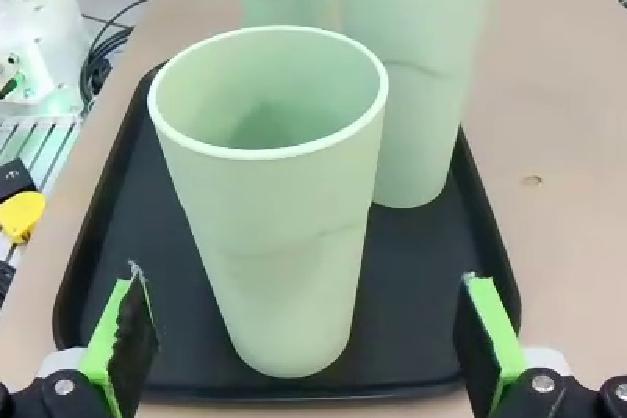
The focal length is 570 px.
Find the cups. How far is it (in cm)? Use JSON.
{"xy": [272, 198], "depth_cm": 18.3}
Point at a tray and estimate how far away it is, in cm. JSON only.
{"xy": [105, 262], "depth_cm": 33.7}
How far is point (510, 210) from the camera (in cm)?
36.4
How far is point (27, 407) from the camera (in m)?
0.09
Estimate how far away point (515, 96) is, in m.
0.47
